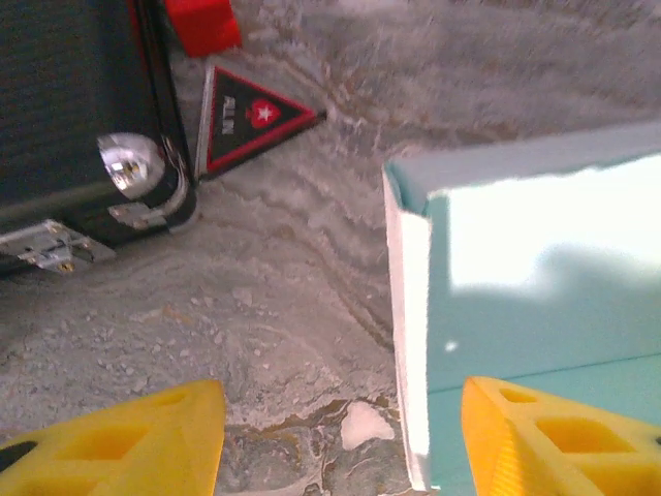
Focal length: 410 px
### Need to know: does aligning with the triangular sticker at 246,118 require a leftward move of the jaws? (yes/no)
yes

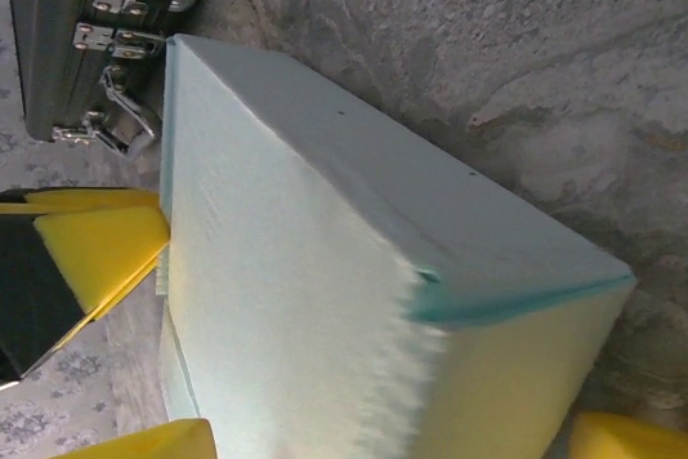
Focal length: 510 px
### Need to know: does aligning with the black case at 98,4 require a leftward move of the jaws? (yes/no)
yes

